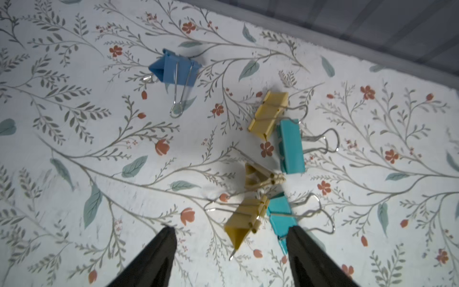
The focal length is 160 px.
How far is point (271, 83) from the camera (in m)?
0.196
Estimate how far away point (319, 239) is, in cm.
16.8
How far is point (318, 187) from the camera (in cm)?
17.7
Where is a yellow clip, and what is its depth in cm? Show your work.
Location: (262, 126)
Edges: (257, 134), (280, 92)
Size in the image = √((280 - 257)² + (134 - 92)²) = 48 px
Actual size ≈ 5.2 cm
Distance from the camera = focal length · actual size / size in the image = 160 · 5.2 / 48 = 17.3 cm
